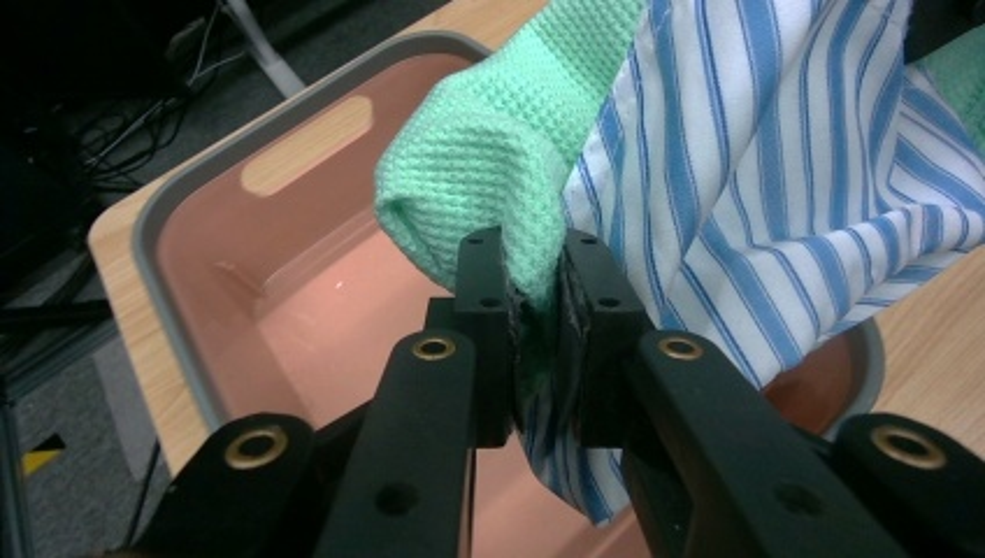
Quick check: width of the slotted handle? ~22 mm
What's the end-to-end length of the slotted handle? ~85 mm
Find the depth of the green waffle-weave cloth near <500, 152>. ~94 mm
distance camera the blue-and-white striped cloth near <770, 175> ~123 mm
